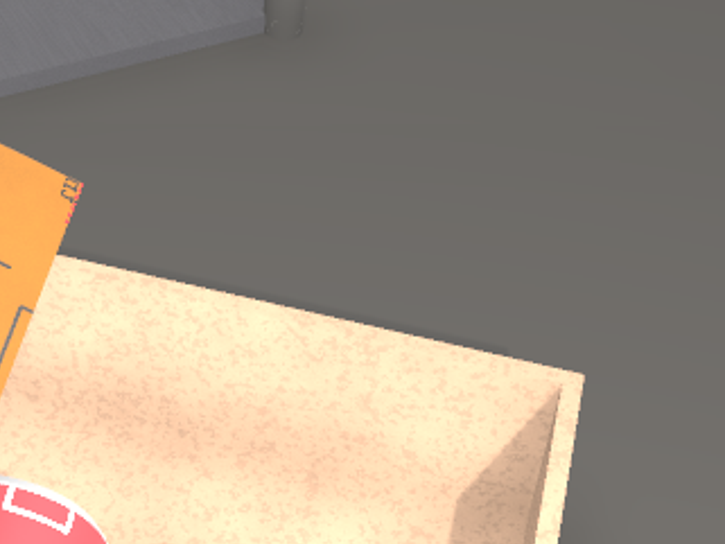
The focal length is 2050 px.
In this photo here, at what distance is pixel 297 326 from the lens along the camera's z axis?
762 millimetres

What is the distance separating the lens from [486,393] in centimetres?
76.5

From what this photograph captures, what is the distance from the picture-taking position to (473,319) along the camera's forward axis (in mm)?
887

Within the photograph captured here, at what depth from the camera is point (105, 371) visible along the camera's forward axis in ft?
2.616

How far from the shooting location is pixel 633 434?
847 mm

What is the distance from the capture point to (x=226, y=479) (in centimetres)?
79.6

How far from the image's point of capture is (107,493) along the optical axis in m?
0.783
